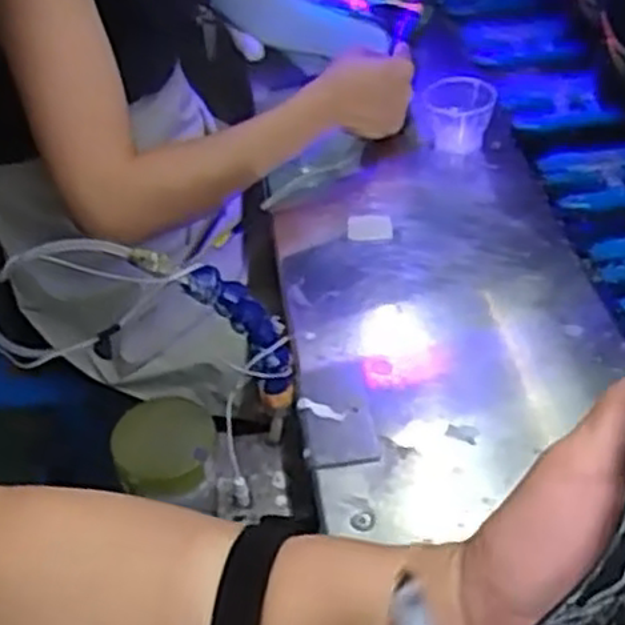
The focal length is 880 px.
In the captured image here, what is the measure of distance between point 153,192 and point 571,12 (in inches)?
23.25

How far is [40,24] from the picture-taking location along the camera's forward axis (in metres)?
0.71

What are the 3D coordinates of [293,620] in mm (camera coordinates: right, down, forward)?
(-7, 120, 340)

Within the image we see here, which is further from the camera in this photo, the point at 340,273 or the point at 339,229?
the point at 339,229

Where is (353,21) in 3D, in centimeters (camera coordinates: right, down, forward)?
(4.3, -31.1, 95.7)

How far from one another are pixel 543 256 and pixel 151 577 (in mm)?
491

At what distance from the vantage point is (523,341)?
2.227 feet

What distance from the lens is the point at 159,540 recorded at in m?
0.37

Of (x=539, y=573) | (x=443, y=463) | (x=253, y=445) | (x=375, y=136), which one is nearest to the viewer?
(x=539, y=573)

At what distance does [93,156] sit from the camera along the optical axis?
75.7 centimetres

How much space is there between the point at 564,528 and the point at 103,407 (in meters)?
0.77

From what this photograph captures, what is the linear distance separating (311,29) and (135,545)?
2.414ft

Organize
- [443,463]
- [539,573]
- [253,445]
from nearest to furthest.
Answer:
1. [539,573]
2. [443,463]
3. [253,445]

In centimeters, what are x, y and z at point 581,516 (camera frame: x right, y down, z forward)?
(9.4, 7.1, 31.3)

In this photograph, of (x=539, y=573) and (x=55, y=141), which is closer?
(x=539, y=573)

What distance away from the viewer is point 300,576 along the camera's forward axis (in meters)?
0.35

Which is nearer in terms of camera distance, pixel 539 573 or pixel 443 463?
pixel 539 573

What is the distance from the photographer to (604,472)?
317mm

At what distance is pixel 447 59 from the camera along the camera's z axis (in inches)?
43.86

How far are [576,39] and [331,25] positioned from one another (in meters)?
0.30

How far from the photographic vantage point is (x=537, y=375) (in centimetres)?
64.9

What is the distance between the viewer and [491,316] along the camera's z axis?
2.300ft

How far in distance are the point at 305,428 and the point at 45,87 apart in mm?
373
